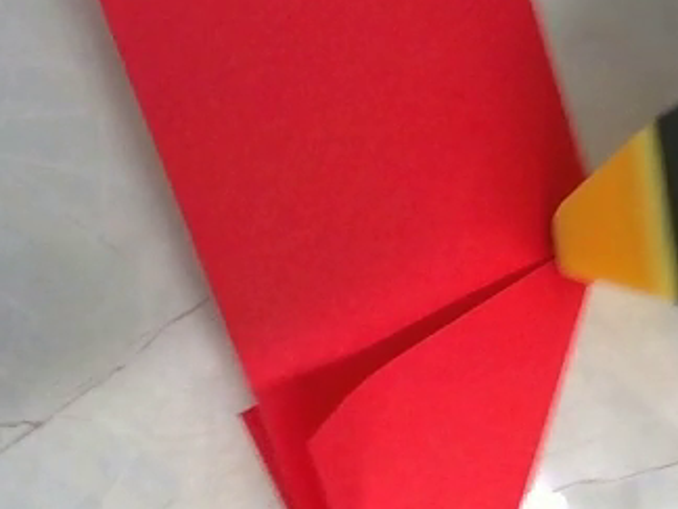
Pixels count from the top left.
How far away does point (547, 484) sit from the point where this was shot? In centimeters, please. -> 18.8 centimeters.
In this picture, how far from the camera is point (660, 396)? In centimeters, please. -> 19.9 centimeters.
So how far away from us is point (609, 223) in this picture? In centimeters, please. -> 16.5 centimeters.
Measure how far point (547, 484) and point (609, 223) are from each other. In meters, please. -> 0.065 meters.
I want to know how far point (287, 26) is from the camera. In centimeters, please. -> 17.0 centimeters.
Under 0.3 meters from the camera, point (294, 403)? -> Yes.
